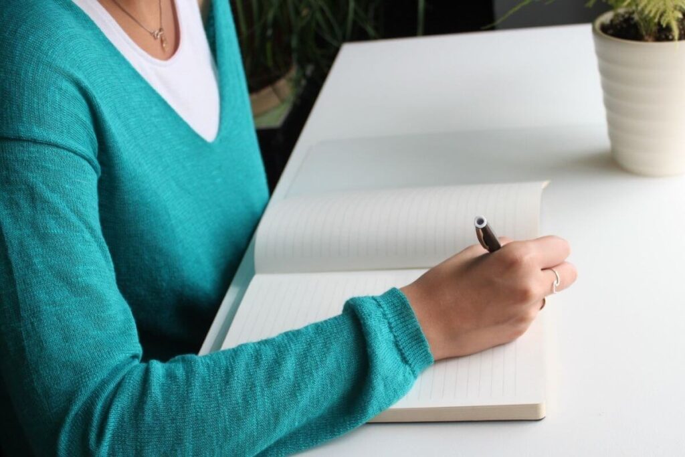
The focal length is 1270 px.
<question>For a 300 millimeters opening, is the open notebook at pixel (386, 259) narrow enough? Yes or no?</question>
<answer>yes</answer>
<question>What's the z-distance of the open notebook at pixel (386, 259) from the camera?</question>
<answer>35.6 inches</answer>
